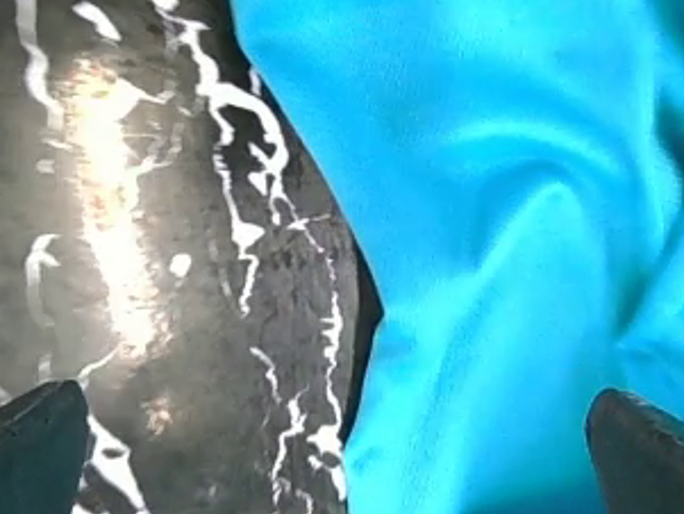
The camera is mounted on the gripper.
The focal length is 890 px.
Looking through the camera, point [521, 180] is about 0.240 m away.
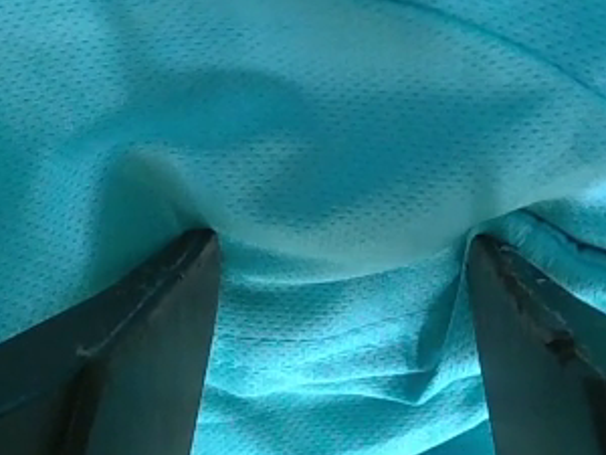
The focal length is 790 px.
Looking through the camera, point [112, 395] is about 0.090 m away.
